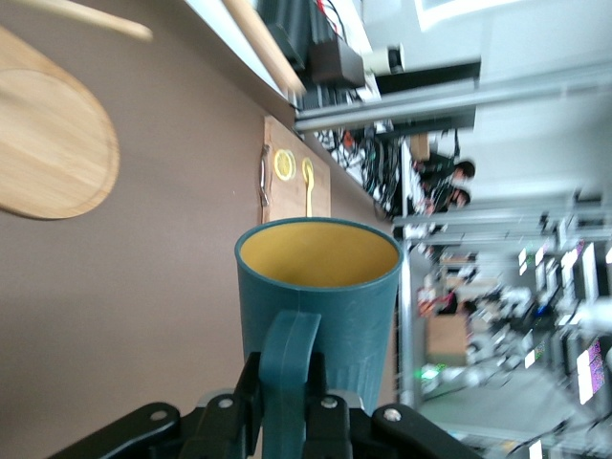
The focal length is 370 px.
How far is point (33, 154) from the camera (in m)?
0.311
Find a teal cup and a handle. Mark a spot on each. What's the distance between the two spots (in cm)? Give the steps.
Teal cup: pixel (317, 277), depth ≈ 21.7 cm
Handle: pixel (290, 338), depth ≈ 14.0 cm
Difference in the image plane ≈ 1.9 cm
Depth difference = 21.7 - 14.0 = 7.7 cm
Total distance = √(difference in the image plane² + depth difference²) = √(1.9² + 7.7²) = 7.9 cm
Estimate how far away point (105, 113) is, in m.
0.384
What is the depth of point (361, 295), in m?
0.152
